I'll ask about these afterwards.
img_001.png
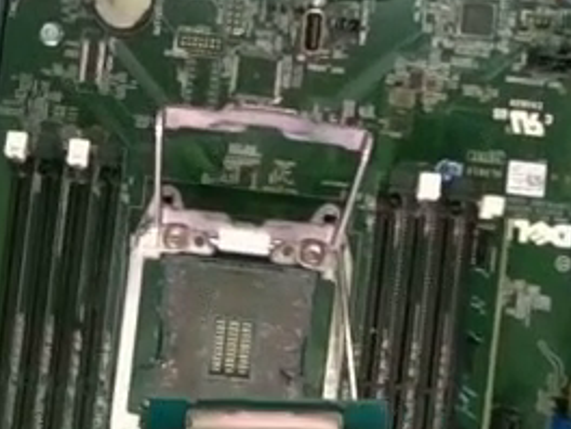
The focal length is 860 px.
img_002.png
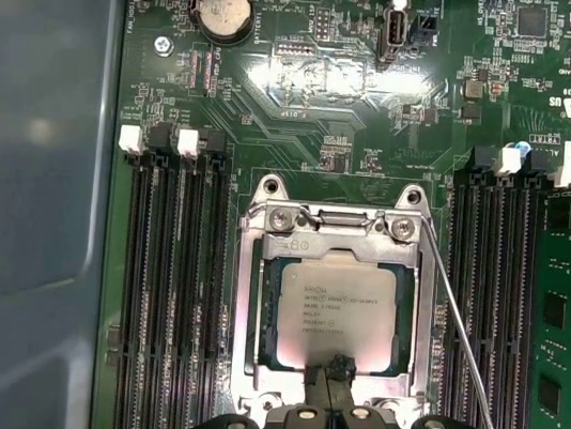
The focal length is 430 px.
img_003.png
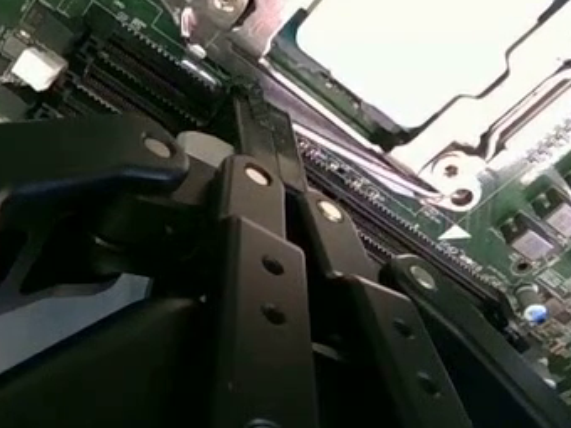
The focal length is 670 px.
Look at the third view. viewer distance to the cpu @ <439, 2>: 0.142 m.
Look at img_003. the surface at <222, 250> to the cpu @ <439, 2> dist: 0.080 m.
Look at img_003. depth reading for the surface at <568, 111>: 0.168 m.
